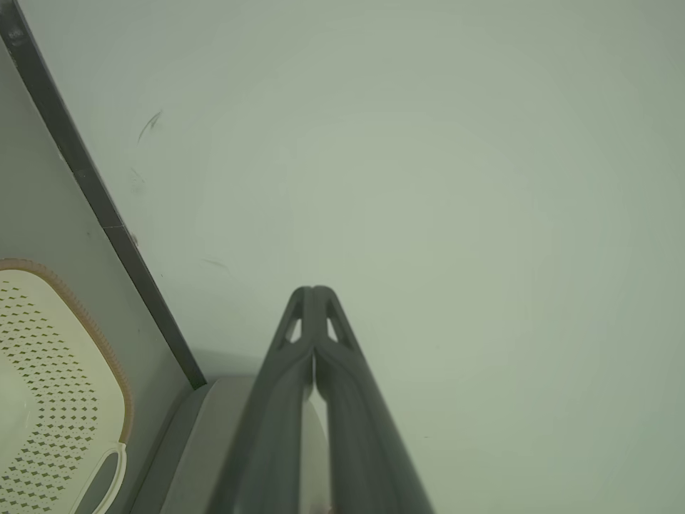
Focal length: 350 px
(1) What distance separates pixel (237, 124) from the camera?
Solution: 18.7 inches.
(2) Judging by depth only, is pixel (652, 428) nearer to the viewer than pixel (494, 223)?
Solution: No.
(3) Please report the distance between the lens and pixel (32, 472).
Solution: 14.7 inches.
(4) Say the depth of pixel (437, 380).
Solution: 28.7 inches.
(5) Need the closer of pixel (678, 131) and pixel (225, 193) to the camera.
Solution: Pixel (678, 131).
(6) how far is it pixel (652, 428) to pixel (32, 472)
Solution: 42.2 inches.
